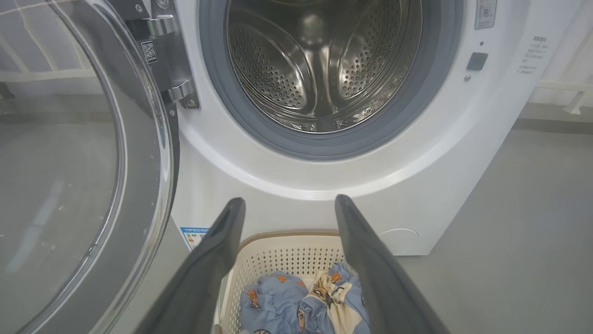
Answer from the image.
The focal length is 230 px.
the surface at (191, 91) z distance from camera:
307 mm
sensor-to-basket distance:
487 mm
